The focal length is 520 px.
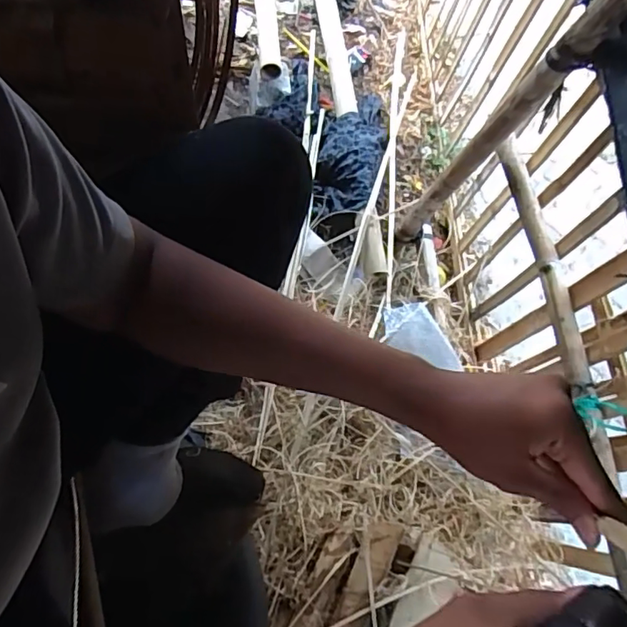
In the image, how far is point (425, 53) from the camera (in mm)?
1648

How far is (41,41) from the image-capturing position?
43.0 centimetres

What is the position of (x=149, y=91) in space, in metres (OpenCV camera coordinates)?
(-0.165, -0.224, 0.489)

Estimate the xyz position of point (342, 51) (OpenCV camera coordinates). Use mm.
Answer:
(88, -808, 1548)

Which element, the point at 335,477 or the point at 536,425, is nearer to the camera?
the point at 536,425

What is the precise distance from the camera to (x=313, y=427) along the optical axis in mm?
1139

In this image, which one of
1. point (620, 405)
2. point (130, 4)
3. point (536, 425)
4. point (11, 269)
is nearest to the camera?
point (11, 269)

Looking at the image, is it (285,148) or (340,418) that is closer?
(285,148)

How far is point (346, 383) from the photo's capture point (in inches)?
16.06

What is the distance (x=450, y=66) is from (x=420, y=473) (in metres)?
1.203

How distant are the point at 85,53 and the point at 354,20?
55.51 inches

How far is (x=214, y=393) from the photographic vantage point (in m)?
0.628

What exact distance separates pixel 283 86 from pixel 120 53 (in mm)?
978

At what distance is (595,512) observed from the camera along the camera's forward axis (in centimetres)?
36.6

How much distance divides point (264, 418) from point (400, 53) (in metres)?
1.180

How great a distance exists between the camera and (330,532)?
41.01 inches

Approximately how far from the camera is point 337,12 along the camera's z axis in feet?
5.103

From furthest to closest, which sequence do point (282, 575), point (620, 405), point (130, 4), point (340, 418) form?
point (340, 418)
point (282, 575)
point (620, 405)
point (130, 4)

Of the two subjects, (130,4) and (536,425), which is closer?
(536,425)

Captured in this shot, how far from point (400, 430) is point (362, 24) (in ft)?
4.142

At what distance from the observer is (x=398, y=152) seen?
59.38 inches

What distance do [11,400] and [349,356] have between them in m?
0.244

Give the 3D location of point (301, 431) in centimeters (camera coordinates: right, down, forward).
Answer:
(-3.3, 23.9, 113.2)
